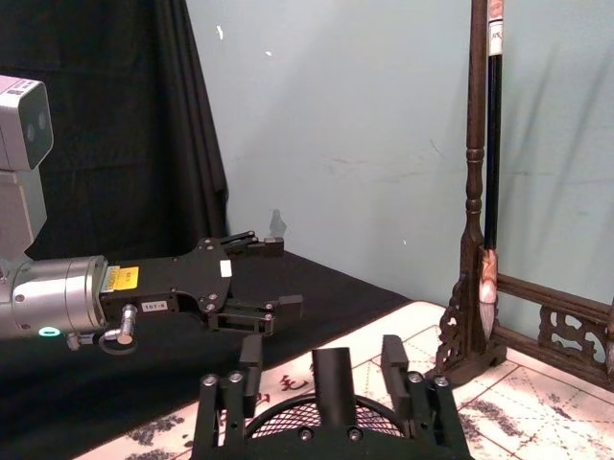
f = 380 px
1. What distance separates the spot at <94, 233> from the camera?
0.811 m
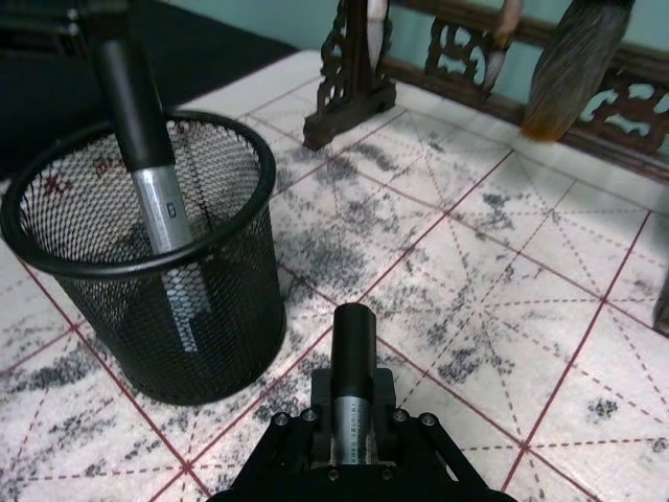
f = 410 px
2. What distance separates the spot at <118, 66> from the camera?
0.145 m
